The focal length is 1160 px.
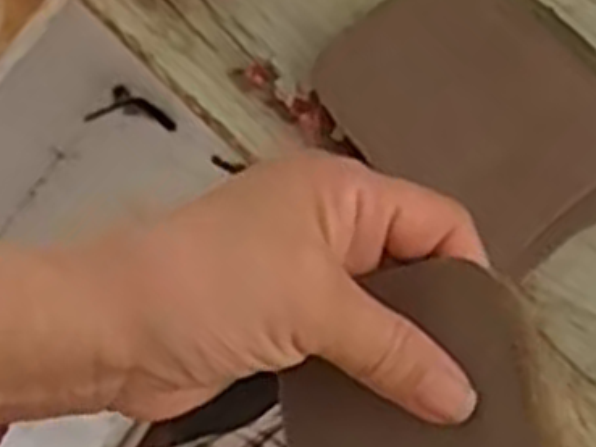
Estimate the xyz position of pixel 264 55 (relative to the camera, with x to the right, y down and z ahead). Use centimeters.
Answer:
(-1.4, -6.8, 48.1)

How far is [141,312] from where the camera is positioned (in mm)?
291

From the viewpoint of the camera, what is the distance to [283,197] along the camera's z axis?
0.314 m

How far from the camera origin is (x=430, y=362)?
0.313 m

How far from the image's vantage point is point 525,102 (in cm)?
42.9

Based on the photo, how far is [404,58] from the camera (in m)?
0.441

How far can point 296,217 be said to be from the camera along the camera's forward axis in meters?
0.314

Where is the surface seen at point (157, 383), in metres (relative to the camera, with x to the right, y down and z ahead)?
(-0.037, 0.042, 0.304)

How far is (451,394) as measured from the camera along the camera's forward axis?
313mm

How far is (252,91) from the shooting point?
477mm

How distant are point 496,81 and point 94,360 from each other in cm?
20.4

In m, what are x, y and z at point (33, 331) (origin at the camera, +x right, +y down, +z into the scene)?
(-0.068, 0.028, 0.295)

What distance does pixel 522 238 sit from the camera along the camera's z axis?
415mm

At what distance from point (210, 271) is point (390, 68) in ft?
0.575

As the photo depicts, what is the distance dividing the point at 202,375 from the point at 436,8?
20.7 cm
